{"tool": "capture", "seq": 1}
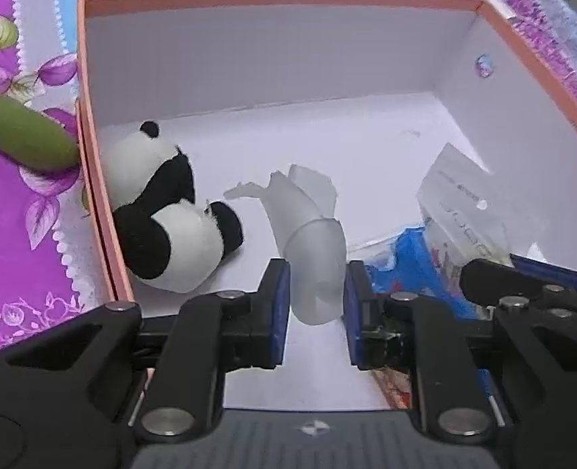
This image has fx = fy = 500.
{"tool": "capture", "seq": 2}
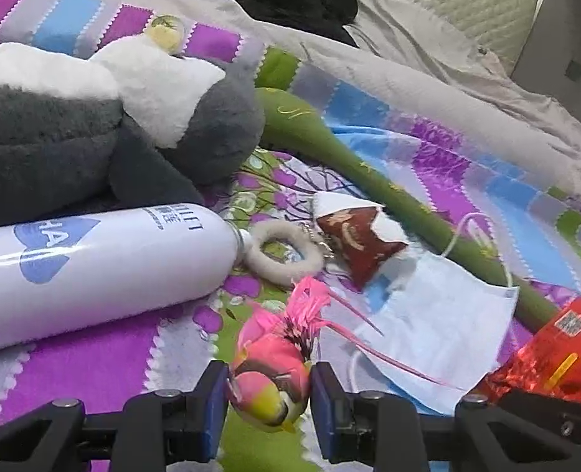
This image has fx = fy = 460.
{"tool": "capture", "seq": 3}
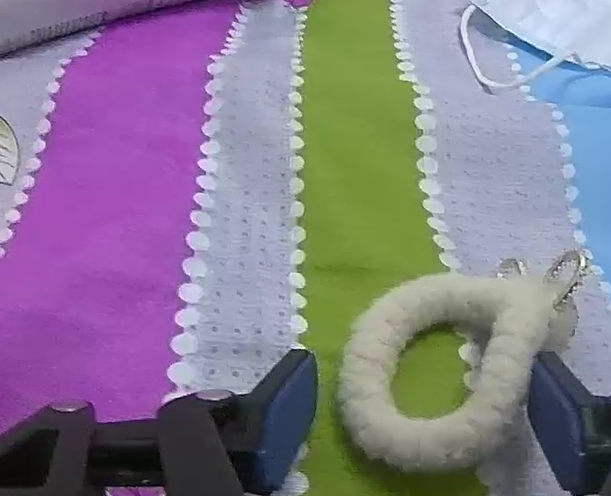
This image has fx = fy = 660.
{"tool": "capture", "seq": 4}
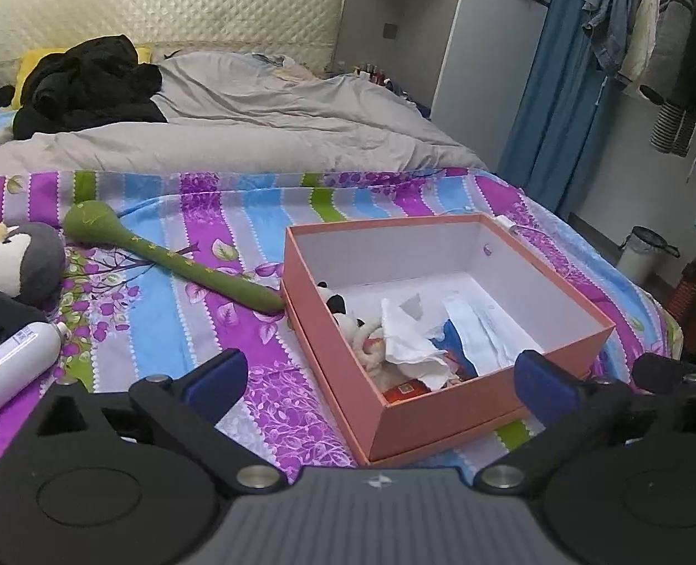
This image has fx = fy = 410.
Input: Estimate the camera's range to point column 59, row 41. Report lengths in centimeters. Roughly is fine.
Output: Approximately 129cm
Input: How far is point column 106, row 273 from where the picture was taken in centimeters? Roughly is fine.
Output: Approximately 57cm
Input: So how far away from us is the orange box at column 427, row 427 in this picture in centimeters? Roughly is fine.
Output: Approximately 37cm
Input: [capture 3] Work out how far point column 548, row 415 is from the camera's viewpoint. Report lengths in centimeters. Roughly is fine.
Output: Approximately 12cm
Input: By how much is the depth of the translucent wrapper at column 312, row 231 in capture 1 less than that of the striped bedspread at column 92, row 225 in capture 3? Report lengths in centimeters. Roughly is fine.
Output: 4cm
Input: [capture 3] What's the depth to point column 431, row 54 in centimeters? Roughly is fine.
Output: Approximately 30cm
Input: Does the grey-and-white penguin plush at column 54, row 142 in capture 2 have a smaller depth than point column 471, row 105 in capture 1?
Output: Yes
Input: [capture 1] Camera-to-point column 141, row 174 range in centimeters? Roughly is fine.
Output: Approximately 28cm
